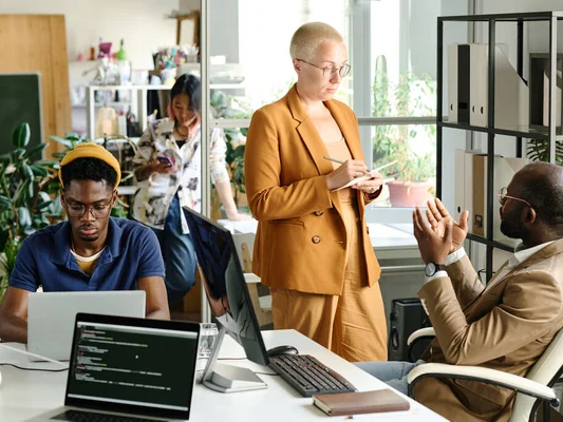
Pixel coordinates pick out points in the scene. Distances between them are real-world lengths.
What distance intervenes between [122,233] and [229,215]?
99.2 inches

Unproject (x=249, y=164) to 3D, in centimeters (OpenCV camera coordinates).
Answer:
(-11, -17, 517)

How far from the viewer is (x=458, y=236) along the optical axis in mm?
4439

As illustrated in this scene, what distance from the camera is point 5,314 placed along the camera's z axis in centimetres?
435

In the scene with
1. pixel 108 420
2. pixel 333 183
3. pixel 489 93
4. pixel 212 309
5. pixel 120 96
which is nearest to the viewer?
pixel 108 420

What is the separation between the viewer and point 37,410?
3269 mm

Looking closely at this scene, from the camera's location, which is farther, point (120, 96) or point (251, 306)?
point (120, 96)

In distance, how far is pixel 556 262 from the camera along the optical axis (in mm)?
4025

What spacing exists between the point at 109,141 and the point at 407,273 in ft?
12.2

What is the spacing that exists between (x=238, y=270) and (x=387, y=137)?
14.1 ft

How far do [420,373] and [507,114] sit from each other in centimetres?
239

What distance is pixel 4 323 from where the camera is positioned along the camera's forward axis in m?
4.31

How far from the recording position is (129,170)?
32.9ft

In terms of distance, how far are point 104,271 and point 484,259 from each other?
345cm

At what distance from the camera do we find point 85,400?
3240 millimetres

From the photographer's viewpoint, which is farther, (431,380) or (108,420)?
(431,380)

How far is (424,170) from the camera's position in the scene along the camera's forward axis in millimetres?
7613

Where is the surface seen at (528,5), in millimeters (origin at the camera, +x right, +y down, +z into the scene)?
(1175, -976, 6856)

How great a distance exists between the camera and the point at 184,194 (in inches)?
304

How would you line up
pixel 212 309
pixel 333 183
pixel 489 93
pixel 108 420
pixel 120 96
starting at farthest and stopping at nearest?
pixel 120 96 → pixel 489 93 → pixel 333 183 → pixel 212 309 → pixel 108 420

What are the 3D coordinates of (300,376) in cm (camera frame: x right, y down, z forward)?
(5, 42, 363)

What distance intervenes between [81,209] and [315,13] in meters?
3.04

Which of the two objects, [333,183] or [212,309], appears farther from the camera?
[333,183]
